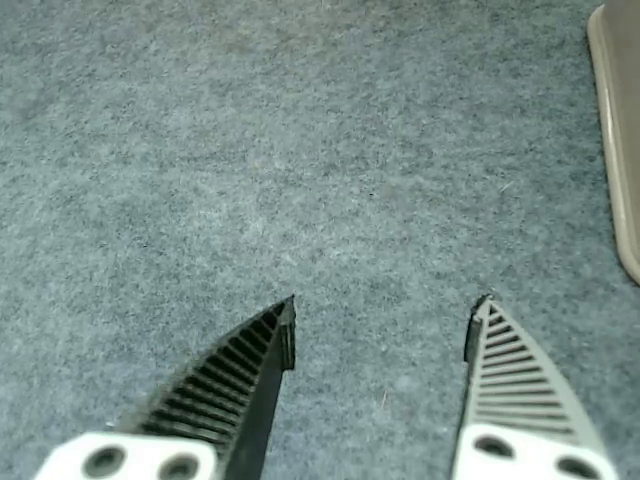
The distance from the camera to the point at <557, 201> is 176 mm.
Looking through the camera, the point at <69, 213> is about 215 mm away.
Taking the point at <384, 150> as the reference, the point at <170, 119> is farther away by 31 mm.
The point at <297, 260> is at a depth of 185 mm.
Looking at the point at <132, 245> and the point at <621, 335>, what sits nearer the lens is the point at <621, 335>.
A straight line from the point at <621, 335> to the point at <557, 201> would be 54 mm long.
A straight line from the point at <170, 119> to the point at <297, 260> would be 107 mm long.
